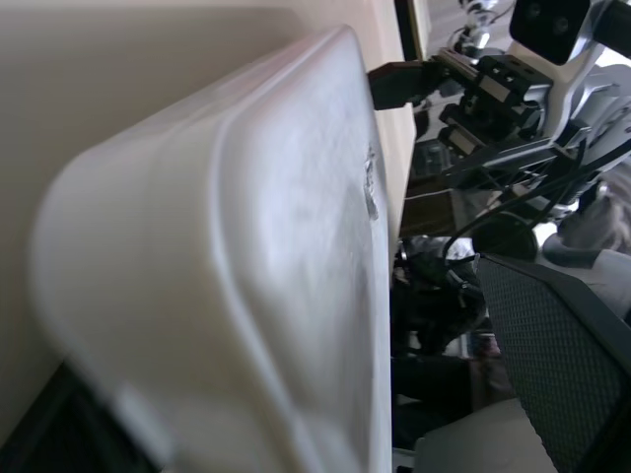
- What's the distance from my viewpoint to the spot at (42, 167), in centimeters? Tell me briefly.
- Measured from the camera, the spot at (42, 167) is 6.6 cm away.
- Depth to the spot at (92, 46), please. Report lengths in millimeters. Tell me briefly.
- The z-distance from the camera to the spot at (92, 46) is 74 mm.
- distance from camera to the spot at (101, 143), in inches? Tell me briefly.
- In camera coordinates, the spot at (101, 143) has a depth of 3.0 in.
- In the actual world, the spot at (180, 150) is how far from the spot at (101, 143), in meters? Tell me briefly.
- The estimated distance from the spot at (101, 143) to the spot at (180, 150) is 0.020 m.
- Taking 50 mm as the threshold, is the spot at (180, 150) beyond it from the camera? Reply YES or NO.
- YES
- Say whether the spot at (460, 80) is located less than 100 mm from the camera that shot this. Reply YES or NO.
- NO
